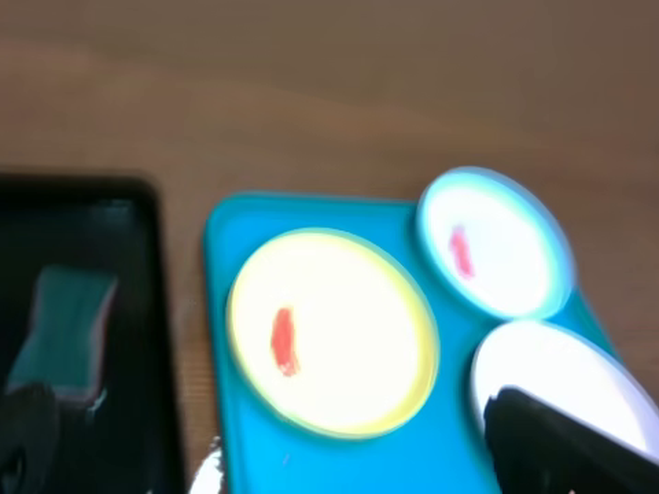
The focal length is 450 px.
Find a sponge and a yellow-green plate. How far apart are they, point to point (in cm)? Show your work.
Sponge: at (63, 336), depth ≈ 30.4 cm
Yellow-green plate: at (334, 330), depth ≈ 39.1 cm
Difference across the image ≈ 19.7 cm
Depth difference = 39.1 − 30.4 = 8.7 cm
Total distance = √(difference across the image² + depth difference²) = √(19.7² + 8.7²) = 21.5 cm
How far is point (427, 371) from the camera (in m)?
0.379
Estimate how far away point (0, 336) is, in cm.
31.4
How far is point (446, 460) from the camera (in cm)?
35.3
